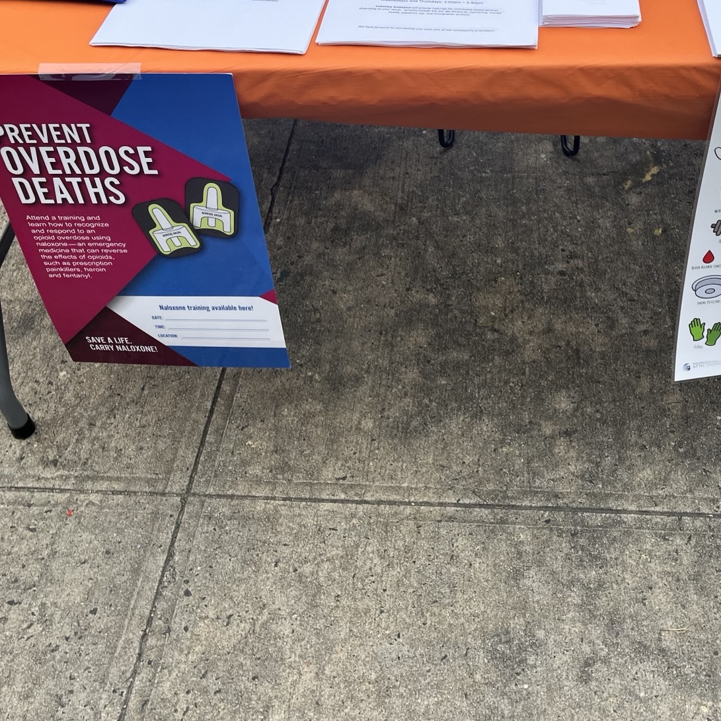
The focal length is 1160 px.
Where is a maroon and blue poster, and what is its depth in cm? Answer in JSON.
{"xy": [133, 214], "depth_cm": 121.9}
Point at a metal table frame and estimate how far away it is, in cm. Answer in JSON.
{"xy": [0, 250], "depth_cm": 143.2}
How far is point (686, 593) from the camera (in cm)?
133.4
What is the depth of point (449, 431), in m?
1.498
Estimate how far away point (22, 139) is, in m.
1.154
